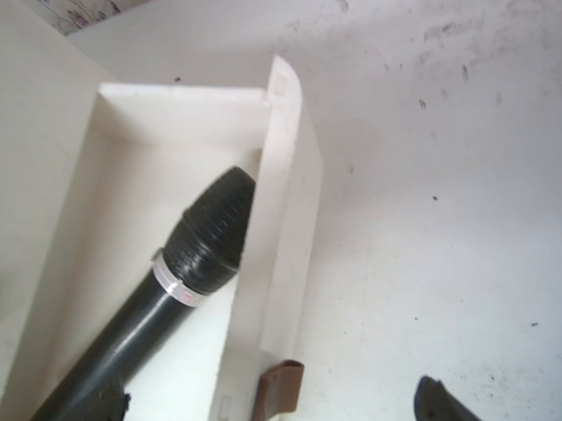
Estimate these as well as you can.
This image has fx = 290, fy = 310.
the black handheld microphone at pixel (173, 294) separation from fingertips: 0.086m
